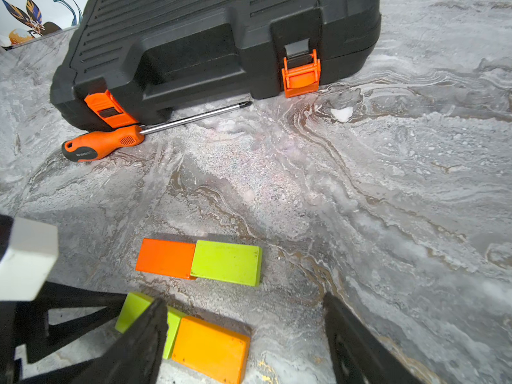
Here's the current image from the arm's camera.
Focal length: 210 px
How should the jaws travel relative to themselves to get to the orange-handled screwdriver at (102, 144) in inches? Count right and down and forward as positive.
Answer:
[-7.4, -0.4, +8.1]
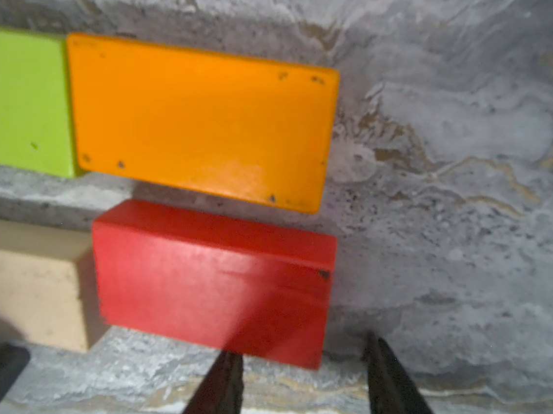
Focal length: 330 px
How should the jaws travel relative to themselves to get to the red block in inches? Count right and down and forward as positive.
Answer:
[-0.9, -1.2, -0.1]
